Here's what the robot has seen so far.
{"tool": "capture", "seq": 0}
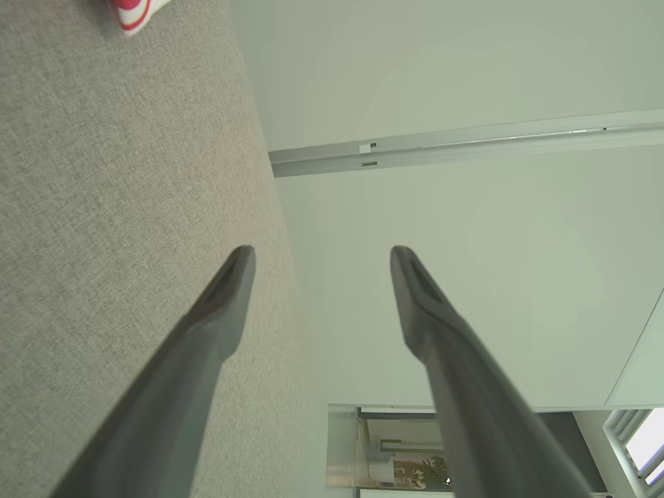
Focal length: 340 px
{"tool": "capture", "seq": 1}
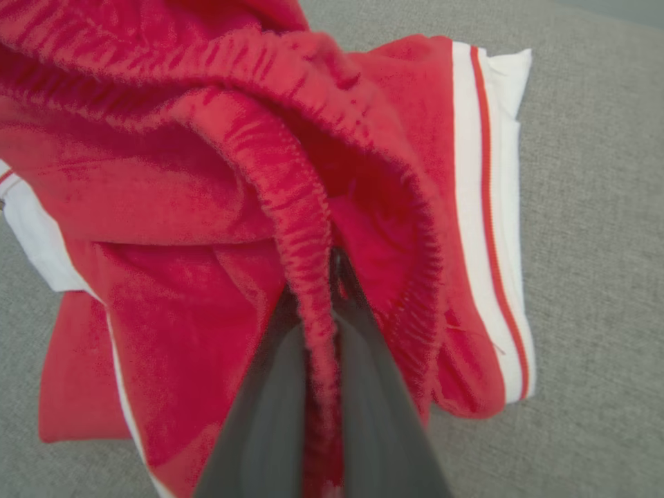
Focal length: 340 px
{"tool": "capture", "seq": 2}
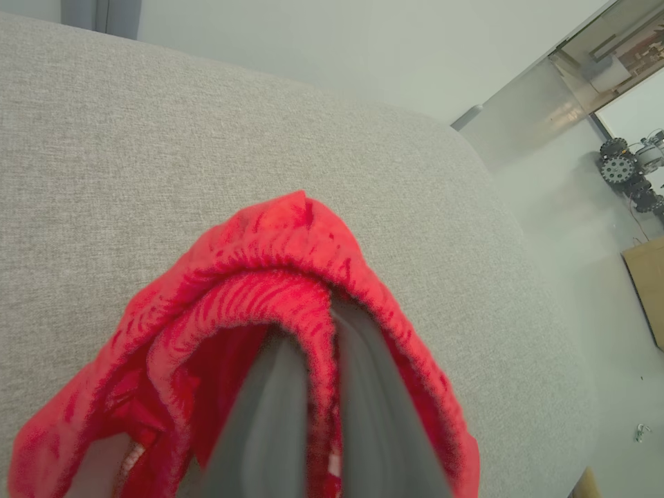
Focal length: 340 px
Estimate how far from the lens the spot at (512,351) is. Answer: Roughly 351 mm.
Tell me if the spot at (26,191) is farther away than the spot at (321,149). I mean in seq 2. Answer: No
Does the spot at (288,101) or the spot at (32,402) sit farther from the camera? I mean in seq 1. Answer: That's the spot at (32,402).
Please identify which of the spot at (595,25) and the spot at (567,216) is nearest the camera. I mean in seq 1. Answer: The spot at (567,216) sits closer.
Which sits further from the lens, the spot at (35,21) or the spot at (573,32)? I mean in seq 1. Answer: The spot at (573,32), I'd say.
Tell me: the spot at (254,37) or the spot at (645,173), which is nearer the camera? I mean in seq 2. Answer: The nearer one is the spot at (254,37).
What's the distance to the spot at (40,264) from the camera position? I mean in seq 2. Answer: About 151 mm from the camera.
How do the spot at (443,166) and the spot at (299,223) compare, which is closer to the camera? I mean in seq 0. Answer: The spot at (443,166) is nearer the lens.
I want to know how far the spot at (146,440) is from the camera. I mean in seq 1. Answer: It's 101 mm away.
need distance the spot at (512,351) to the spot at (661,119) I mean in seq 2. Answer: Just about 4248 mm.
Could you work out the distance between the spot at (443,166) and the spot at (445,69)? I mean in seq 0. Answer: approx 201 mm
